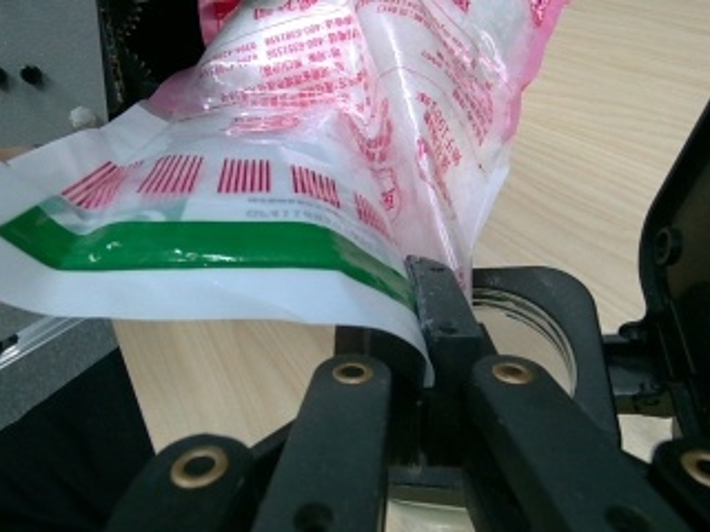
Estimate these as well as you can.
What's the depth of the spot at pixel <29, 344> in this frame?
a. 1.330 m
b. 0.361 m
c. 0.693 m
a
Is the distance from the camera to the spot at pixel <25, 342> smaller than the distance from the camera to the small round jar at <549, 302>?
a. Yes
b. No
b
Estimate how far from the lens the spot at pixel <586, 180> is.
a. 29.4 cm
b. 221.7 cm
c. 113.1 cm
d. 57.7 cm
a
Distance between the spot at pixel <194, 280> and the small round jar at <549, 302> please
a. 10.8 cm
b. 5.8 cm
a
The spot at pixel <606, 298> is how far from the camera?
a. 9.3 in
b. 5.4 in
a
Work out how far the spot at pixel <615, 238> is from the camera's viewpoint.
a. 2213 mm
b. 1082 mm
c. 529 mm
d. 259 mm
d
